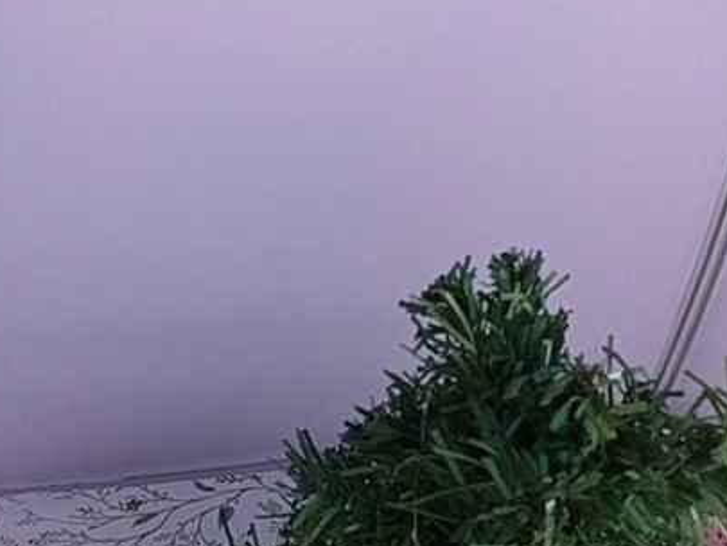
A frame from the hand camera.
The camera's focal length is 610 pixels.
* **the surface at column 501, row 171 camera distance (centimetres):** 61.2
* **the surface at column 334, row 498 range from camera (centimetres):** 17.7
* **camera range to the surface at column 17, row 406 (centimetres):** 52.1
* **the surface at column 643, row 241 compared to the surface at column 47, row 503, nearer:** surface at column 47, row 503
